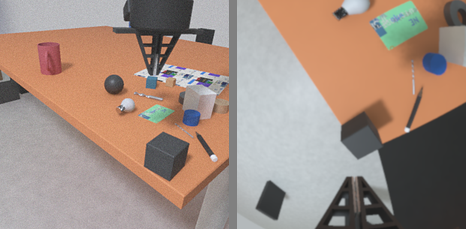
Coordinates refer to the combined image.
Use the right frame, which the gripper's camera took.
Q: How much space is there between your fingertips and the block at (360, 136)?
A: 10.4 cm
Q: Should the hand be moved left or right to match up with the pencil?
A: right
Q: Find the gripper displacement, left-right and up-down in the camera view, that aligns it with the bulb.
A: 0.3 cm right, then 16.0 cm up
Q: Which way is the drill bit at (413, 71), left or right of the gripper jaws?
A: right
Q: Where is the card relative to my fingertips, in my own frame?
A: 7.6 cm right, then 14.7 cm up, then 14.2 cm forward
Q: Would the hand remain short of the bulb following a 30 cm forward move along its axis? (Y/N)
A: N
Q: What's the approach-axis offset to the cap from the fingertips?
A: 11.8 cm
